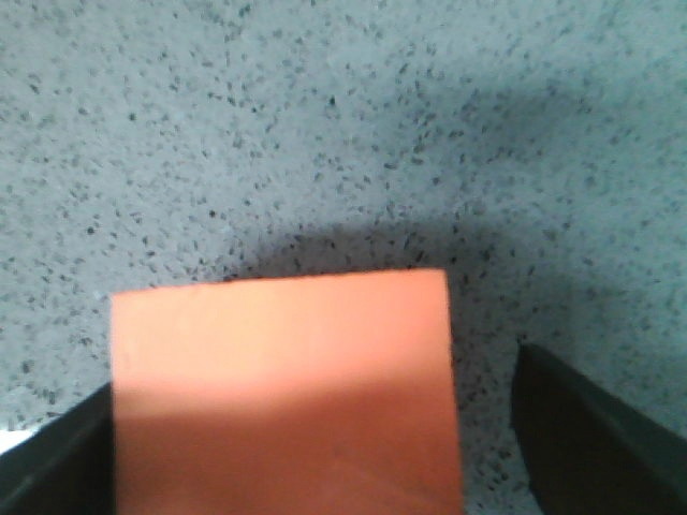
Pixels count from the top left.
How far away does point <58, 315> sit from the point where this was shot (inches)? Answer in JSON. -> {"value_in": 6.0}
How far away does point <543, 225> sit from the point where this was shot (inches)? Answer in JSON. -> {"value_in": 6.2}
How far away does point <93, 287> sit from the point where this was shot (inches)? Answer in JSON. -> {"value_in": 6.0}
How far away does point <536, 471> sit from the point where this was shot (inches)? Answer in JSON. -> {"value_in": 4.1}
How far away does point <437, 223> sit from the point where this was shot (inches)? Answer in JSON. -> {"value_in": 6.2}
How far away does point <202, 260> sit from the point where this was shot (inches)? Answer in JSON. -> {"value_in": 6.1}
